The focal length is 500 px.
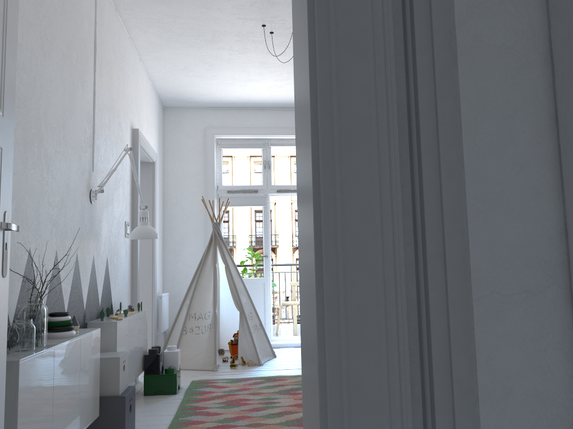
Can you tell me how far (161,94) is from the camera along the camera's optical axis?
18.4 ft

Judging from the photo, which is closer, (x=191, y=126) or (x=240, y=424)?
(x=240, y=424)

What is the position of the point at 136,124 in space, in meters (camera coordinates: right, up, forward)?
(-1.35, 0.85, 4.47)

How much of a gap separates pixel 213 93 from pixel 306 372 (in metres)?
5.19

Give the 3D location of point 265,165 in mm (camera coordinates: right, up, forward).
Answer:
(-260, 658, 6154)

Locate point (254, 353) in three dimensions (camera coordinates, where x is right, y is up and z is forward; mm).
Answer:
(-315, -1321, 4857)

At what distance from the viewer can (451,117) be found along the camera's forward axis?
2.26 ft

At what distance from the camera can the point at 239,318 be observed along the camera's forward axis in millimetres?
5512

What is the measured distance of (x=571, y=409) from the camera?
65 centimetres

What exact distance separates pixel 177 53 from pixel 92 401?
3.21 meters

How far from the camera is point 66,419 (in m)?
2.13

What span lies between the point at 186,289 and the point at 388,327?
5.40 m

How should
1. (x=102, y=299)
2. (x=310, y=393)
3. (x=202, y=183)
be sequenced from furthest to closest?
(x=202, y=183)
(x=102, y=299)
(x=310, y=393)

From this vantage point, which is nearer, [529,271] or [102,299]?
[529,271]

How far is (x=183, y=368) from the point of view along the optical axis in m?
4.66

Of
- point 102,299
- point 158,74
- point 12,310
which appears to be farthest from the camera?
point 158,74

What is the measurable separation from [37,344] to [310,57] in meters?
1.75

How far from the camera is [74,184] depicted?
279 centimetres

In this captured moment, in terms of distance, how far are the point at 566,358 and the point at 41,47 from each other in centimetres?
249

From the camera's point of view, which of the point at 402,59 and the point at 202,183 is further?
the point at 202,183

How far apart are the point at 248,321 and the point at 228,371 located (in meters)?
0.66

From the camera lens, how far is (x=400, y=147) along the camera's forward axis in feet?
2.40

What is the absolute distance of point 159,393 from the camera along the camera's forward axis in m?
3.72
